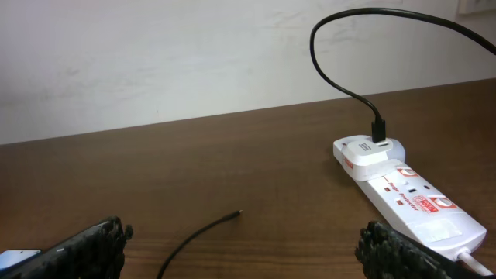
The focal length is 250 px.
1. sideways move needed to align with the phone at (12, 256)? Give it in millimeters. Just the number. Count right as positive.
-319
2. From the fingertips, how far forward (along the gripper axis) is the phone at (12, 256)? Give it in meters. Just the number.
0.17
